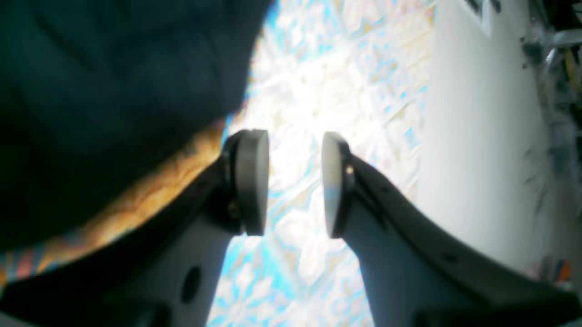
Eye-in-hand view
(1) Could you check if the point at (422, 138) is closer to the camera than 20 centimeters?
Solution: no
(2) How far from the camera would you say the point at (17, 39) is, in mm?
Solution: Its depth is about 126 millimeters.
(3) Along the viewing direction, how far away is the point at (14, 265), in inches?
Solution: I'd estimate 5 inches.
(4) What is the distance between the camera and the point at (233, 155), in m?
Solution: That's 0.09 meters.
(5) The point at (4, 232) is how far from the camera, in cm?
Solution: About 12 centimeters.
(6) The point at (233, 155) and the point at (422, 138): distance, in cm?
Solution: My estimate is 32 centimeters.
